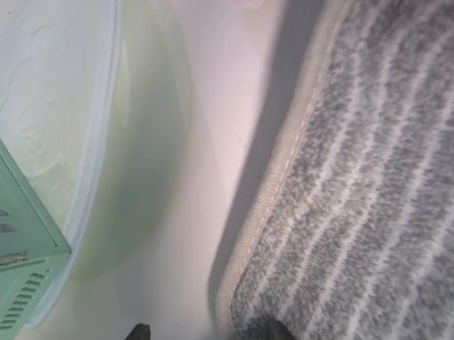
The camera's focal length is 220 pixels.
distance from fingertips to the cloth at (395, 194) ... 8.4 centimeters
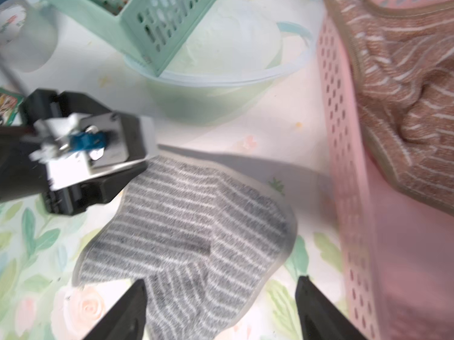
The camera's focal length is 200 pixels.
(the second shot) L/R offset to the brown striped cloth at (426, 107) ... 19.4 centimeters to the right
